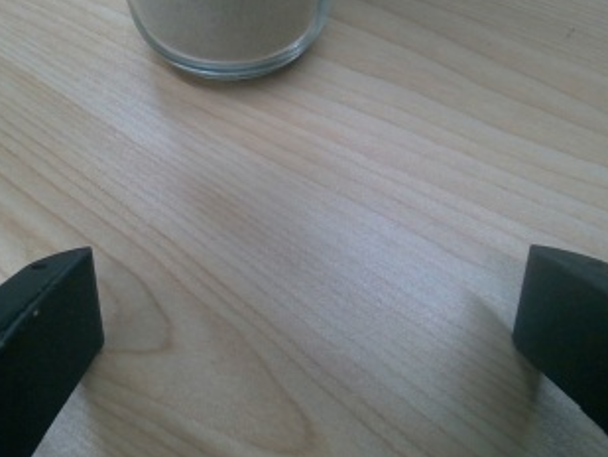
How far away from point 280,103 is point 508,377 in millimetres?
86

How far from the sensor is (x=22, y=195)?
0.10 metres

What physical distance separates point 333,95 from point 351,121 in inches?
0.40

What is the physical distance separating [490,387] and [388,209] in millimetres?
44

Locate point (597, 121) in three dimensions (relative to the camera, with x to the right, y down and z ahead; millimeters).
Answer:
(80, -29, 124)

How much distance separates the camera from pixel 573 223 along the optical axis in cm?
11.0

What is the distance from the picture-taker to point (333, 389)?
0.282 feet

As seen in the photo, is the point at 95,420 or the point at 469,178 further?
the point at 469,178

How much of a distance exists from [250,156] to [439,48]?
70mm

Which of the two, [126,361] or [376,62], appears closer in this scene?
[126,361]

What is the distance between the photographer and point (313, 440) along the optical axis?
0.267 feet

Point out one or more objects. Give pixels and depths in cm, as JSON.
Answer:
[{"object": "white jar", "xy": [229, 28], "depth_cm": 10.6}]

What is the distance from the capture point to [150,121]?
0.11 m

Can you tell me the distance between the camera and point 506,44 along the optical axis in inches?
5.37

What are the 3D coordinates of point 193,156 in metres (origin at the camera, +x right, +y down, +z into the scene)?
(-0.029, -0.019, 0.109)

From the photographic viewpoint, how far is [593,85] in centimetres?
13.1

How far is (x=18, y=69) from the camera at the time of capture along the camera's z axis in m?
0.12
